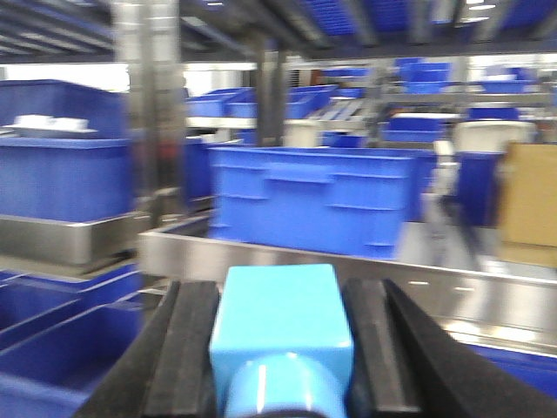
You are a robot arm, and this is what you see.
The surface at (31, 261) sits 85.6 cm from the camera.
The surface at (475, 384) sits 7.0 cm from the camera.
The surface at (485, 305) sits 60.3 cm from the camera.
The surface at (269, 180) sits 69.9 cm from the camera.
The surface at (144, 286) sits 75.1 cm from the camera.
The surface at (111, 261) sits 86.9 cm from the camera.
